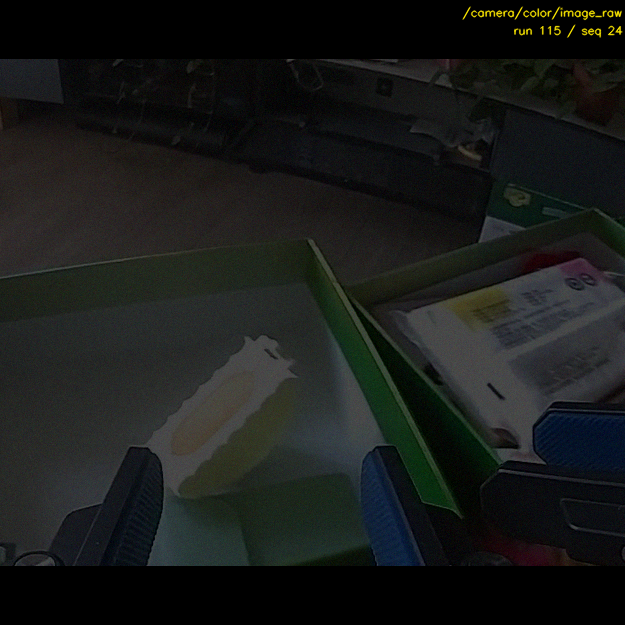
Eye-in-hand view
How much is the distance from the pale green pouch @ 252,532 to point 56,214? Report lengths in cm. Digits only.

136.8

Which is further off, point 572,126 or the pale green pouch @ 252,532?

point 572,126

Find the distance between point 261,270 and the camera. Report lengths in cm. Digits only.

33.7

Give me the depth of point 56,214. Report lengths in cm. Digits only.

138.4

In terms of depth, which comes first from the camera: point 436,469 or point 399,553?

point 399,553

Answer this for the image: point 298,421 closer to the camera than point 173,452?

no

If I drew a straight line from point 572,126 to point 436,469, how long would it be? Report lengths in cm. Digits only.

117.5

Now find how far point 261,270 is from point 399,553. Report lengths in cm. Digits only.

26.3

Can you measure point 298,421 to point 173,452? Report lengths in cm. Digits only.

7.9

